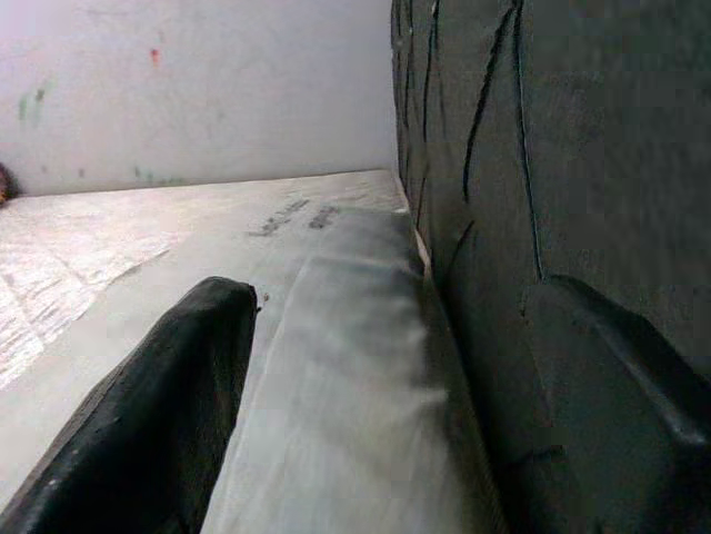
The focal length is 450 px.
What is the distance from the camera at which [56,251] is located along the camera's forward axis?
0.913 metres

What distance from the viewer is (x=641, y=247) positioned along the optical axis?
0.445 feet

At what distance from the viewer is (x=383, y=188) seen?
1.142 meters

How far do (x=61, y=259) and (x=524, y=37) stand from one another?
3.009 ft

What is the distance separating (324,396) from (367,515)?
61mm

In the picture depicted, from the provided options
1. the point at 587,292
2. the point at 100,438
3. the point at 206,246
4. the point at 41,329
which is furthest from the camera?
the point at 41,329

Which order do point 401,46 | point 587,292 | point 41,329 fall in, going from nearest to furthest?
1. point 587,292
2. point 41,329
3. point 401,46

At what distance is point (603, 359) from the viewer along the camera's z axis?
0.234 ft

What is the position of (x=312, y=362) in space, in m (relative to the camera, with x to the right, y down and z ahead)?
(-0.024, 0.053, 0.242)

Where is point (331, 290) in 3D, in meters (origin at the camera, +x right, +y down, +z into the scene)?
(-0.018, 0.020, 0.323)

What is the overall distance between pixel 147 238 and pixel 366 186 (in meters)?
0.537

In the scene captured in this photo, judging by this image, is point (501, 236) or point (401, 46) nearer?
point (501, 236)

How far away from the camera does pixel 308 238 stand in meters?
0.426

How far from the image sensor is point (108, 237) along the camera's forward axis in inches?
38.60

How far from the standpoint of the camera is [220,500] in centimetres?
17.3

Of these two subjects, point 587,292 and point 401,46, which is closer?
point 587,292

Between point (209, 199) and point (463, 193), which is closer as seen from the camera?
point (463, 193)

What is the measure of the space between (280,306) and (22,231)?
1.097 m

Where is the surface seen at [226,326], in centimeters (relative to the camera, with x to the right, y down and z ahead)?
(-2.4, 1.2, 8.2)

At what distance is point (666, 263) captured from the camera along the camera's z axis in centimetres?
12.5

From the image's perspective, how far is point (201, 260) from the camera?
1.192ft

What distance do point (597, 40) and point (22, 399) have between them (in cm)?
30.7

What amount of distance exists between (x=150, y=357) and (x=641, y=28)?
0.155 m
